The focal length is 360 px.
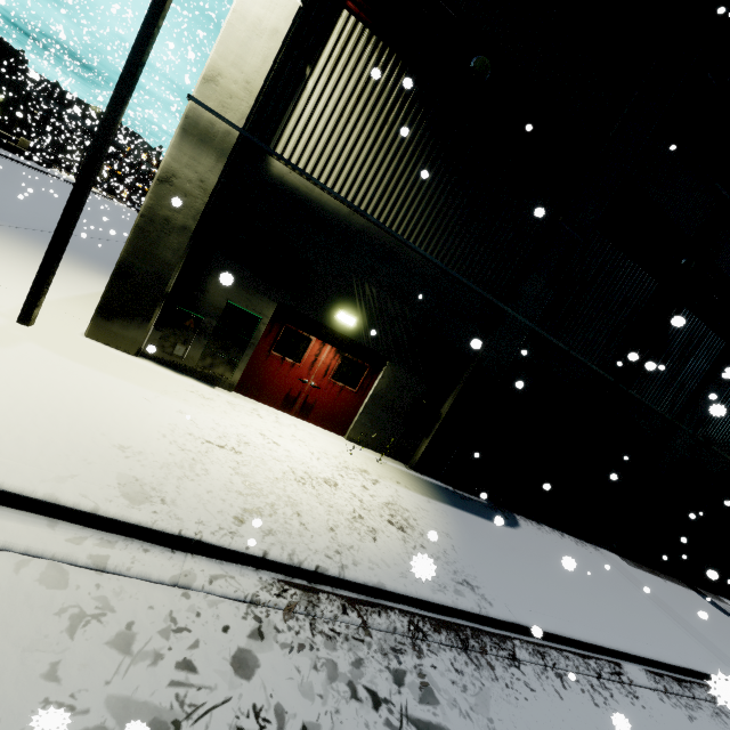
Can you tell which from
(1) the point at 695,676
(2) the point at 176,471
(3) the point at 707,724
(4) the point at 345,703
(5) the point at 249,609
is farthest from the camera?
(1) the point at 695,676

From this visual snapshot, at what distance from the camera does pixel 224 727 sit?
279 centimetres

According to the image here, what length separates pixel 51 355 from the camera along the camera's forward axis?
5895 mm

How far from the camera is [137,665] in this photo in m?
2.87

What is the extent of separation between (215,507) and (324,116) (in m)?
7.39

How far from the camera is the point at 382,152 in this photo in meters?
7.78

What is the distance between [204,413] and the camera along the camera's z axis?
22.1 feet

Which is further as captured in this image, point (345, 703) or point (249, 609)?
point (249, 609)

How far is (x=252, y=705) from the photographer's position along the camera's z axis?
3.02m

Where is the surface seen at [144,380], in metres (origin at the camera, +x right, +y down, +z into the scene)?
(-4.06, 0.28, 6.72)

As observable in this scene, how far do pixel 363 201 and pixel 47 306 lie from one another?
6.95 m

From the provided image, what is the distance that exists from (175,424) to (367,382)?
461cm

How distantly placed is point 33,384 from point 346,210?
6.21 metres

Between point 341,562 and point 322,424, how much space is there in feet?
15.2

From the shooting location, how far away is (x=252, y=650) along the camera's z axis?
3441 mm

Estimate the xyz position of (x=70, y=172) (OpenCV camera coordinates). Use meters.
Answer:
(-44.91, -29.27, 55.59)

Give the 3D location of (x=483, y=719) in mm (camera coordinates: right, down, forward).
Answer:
(1309, 3927, 4047)

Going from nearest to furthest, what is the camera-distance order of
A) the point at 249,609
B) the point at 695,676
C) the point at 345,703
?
the point at 345,703 → the point at 249,609 → the point at 695,676

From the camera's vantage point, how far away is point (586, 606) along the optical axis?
298 inches

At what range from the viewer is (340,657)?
385 cm

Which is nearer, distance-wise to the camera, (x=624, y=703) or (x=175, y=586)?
(x=175, y=586)

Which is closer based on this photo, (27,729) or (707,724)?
(27,729)

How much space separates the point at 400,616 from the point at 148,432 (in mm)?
4300
